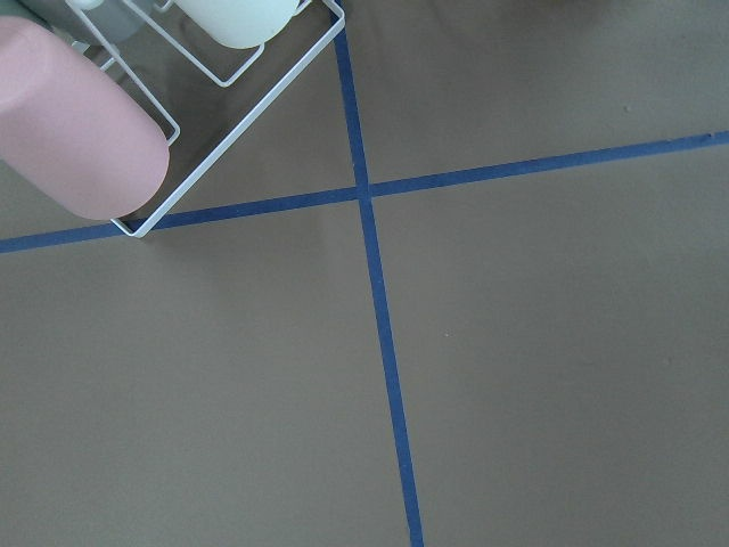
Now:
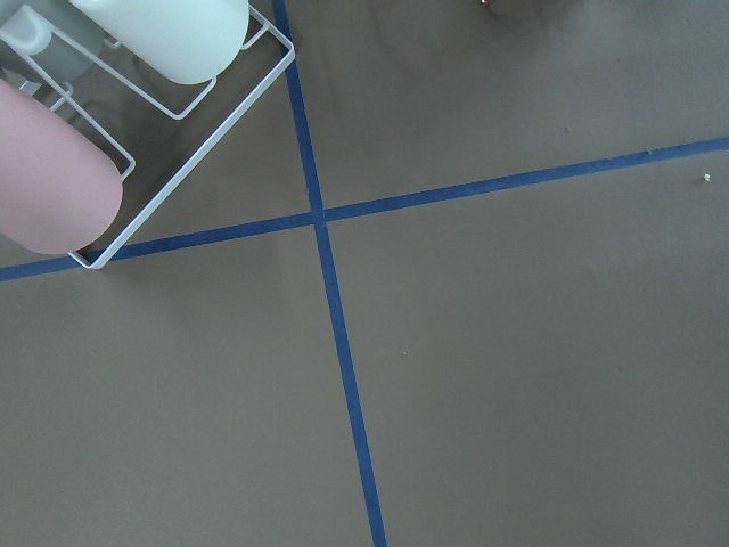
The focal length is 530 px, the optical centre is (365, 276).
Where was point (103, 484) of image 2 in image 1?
[139, 453]
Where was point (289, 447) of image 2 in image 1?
[326, 424]
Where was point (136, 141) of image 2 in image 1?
[181, 109]
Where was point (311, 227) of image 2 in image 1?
[356, 202]
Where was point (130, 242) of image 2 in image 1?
[173, 211]
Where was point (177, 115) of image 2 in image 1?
[223, 82]
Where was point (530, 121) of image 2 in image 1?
[587, 98]
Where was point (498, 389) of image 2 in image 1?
[542, 375]
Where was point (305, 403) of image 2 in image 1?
[344, 381]
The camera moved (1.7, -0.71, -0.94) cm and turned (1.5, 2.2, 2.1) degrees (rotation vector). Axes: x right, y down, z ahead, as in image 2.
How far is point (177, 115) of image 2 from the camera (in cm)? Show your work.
Same point in image 1: (223, 82)
Lens distortion: small
Without the rotation = (223, 82) rotated by (-1.5, -2.2, -2.1) degrees = (196, 101)
Shift in x = 196 - 177 = 19 px
Pixels from centre = 196 - 365 = -169 px
Depth = (focal length * move right - pixels from centre * move ahead) / shift = (530 * 1.7 - (-169) * (-0.94)) / 19 = (901 - 158.86) / 19 = 742.14 / 19 = 39.1 cm
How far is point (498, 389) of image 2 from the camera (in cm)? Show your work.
Same point in image 1: (542, 375)
Lens distortion: small
Without the rotation = (542, 375) rotated by (-1.5, -2.2, -2.1) degrees = (524, 382)
Shift in x = 524 - 498 = 26 px
Pixels from centre = 524 - 365 = 159 px
Depth = (focal length * move right - pixels from centre * move ahead) / shift = (530 * 1.7 - 159 * (-0.94)) / 26 = (901 - (-149.46)) / 26 = 1050.46 / 26 = 40.4 cm
